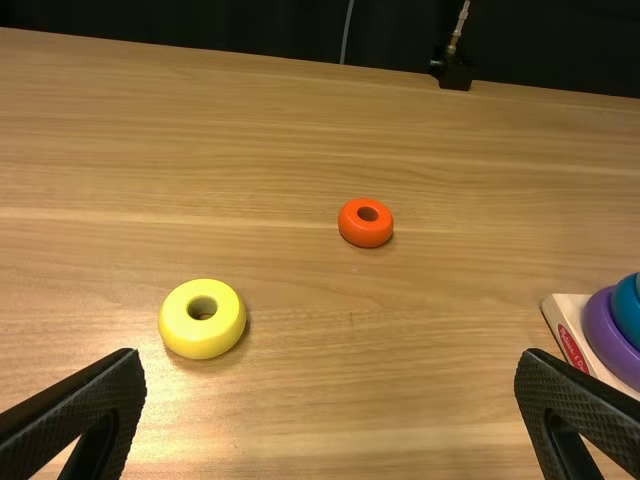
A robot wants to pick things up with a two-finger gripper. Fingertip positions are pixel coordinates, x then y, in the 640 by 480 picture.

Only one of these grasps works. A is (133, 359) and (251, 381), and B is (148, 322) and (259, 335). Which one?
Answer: B

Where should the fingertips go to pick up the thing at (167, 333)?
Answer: [[140, 338], [263, 315]]

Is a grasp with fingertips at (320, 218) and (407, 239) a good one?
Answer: Yes

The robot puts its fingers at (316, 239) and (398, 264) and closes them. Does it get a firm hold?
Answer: No

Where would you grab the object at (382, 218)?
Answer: [[325, 218], [402, 240]]

